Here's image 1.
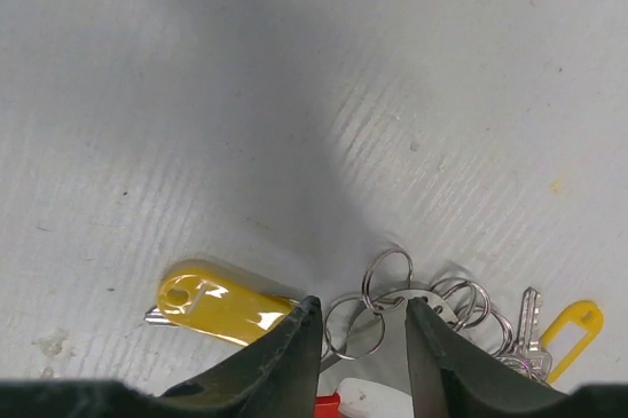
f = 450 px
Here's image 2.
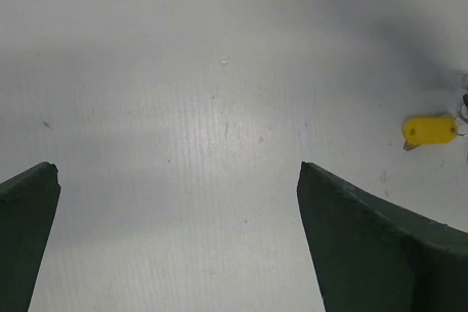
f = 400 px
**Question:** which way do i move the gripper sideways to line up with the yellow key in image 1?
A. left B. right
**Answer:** A.

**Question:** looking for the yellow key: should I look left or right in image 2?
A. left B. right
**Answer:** B.

